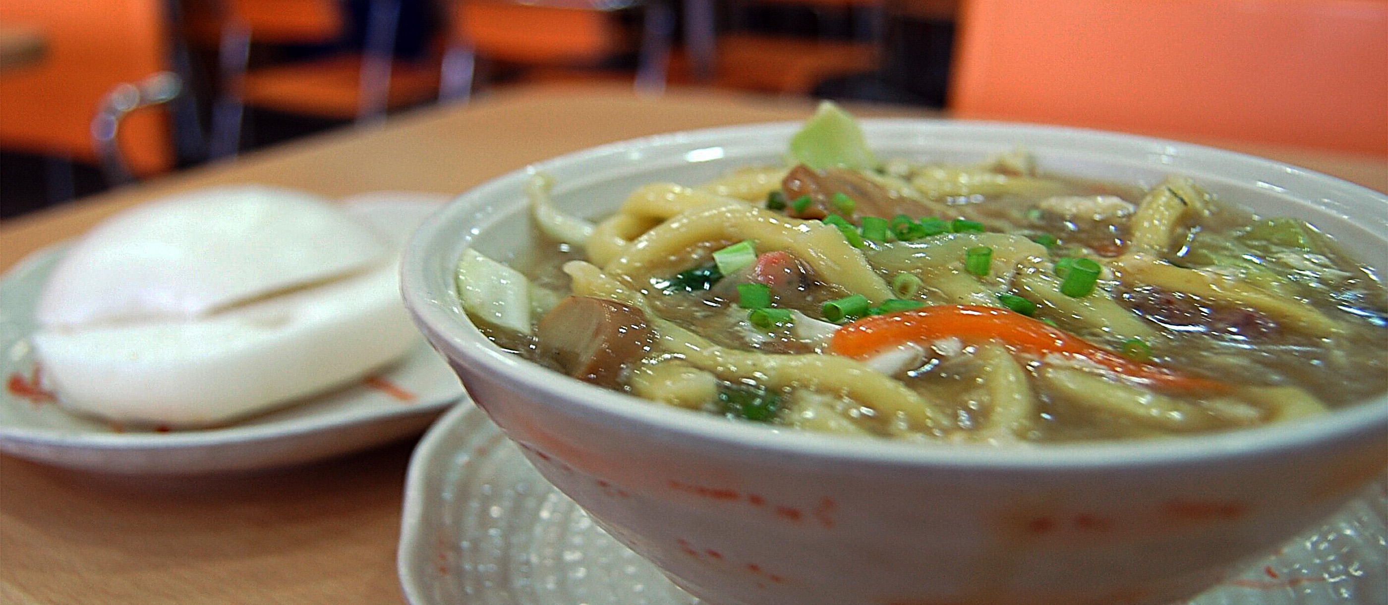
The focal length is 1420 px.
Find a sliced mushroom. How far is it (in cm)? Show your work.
Location: (593, 337)
Edge pixels: (536, 336), (650, 340)
Apparent size = sqrt((650 - 536)**2 + (340 - 336)**2) = 114 px
Real size ~ 1.9 cm
Depth = focal length * real size / apparent size = 1420 * 1.9 / 114 = 23.7 cm
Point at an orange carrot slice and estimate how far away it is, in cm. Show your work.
Location: (1004, 333)
Edge pixels: (840, 328), (1229, 386)
Apparent size = sqrt((1229 - 840)**2 + (386 - 328)**2) = 393 px
Real size ~ 6.3 cm
Depth = focal length * real size / apparent size = 1420 * 6.3 / 393 = 22.8 cm
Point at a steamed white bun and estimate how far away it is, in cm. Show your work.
Location: (224, 304)
Edge pixels: (35, 343), (396, 268)
Apparent size = sqrt((396 - 35)**2 + (343 - 268)**2) = 369 px
Real size ~ 9.9 cm
Depth = focal length * real size / apparent size = 1420 * 9.9 / 369 = 38.1 cm
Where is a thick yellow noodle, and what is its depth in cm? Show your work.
Location: (766, 236)
Edge pixels: (633, 242), (886, 283)
Apparent size = sqrt((886 - 633)**2 + (283 - 242)**2) = 256 px
Real size ~ 4.8 cm
Depth = focal length * real size / apparent size = 1420 * 4.8 / 256 = 26.6 cm
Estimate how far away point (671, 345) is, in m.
0.236
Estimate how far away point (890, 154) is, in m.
0.332
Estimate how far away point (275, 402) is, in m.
0.357
